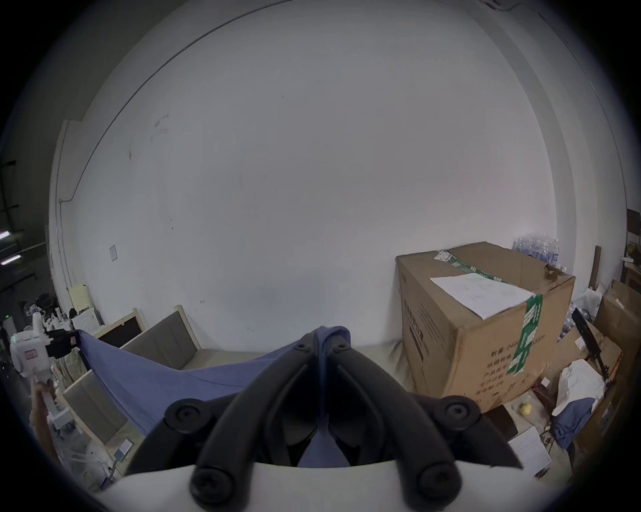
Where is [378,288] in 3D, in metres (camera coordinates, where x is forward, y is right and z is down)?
(0.967, 0.309, 0.169)

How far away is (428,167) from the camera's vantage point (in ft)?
2.577

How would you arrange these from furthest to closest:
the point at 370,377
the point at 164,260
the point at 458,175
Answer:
the point at 164,260 → the point at 458,175 → the point at 370,377

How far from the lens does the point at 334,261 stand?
0.966 metres

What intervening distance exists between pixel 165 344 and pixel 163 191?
3.548 ft

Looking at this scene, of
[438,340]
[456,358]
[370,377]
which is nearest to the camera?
[370,377]

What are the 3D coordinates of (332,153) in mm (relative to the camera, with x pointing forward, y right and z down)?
(844, 57, -504)

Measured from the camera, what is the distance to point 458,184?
77.4 cm

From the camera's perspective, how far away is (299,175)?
891mm

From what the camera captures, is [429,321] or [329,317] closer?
[429,321]

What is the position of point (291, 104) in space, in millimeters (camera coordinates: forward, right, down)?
(803, -156, -816)

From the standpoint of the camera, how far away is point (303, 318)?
1061mm

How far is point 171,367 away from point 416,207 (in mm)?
1816

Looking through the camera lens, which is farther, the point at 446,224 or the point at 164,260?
the point at 164,260

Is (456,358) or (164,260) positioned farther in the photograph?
(164,260)

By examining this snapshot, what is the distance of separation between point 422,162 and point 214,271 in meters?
1.336

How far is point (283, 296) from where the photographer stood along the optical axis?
3.436ft

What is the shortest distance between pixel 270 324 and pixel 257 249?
1.535 feet

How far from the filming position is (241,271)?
1049 millimetres

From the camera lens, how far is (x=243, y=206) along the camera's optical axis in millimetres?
964

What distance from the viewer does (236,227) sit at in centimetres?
99.6

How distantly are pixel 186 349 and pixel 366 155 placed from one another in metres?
1.739

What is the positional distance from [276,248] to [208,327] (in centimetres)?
85.4
